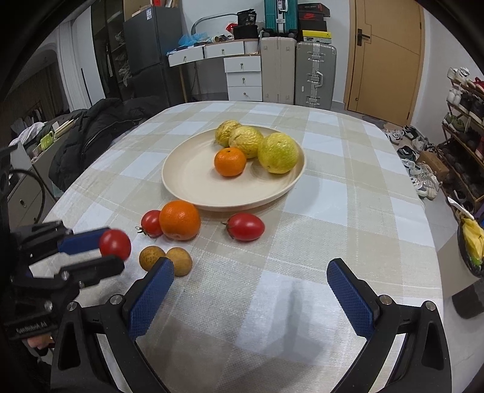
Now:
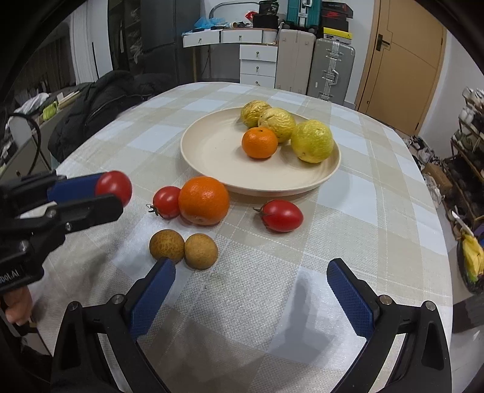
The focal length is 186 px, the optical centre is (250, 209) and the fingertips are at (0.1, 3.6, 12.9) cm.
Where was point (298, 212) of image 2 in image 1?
[260, 223]
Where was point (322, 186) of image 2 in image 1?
[290, 195]
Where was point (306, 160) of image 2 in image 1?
[272, 172]
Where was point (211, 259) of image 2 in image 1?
[186, 268]
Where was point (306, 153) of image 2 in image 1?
[270, 166]
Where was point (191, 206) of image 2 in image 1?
[167, 226]
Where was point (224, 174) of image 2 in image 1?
[199, 194]
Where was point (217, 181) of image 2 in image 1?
[188, 203]
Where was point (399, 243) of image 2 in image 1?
[372, 240]
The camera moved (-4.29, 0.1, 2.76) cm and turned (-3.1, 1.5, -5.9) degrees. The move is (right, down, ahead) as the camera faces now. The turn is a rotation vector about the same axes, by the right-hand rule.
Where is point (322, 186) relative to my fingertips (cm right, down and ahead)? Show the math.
Match in image 1: (290, 195)
Lens distortion: too large to triangulate
Depth by eye ≈ 23.2 cm
Right of the camera ≈ 9.6 cm
Down from the camera ≈ -3.0 cm
From the fingertips = (right, down, depth) - fingertips = (9.6, -3.0, 23.2) - (0.1, 3.6, 12.9) = (9.5, -6.6, 10.3) cm
Between the fingers? no
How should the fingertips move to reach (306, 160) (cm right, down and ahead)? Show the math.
Match in image 1: (272, 172)
Lens distortion: too large to triangulate
Depth by eye ≈ 23.7 cm
Right of the camera ≈ 7.6 cm
Down from the camera ≈ -6.6 cm
From the fingertips = (right, down, depth) - fingertips = (7.6, -6.6, 23.7) - (0.1, 3.6, 12.9) = (7.5, -10.2, 10.8) cm
Between the fingers? no
